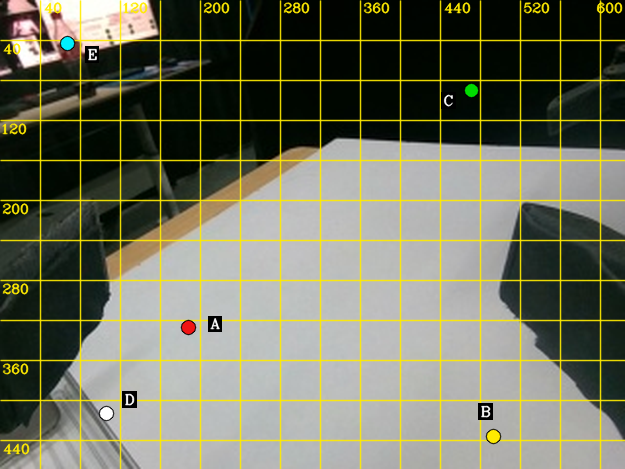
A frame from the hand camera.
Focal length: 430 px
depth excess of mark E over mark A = 78.4 cm
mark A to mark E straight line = 116.1 cm
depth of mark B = 23.8 cm
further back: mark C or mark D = mark C
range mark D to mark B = 24.8 cm
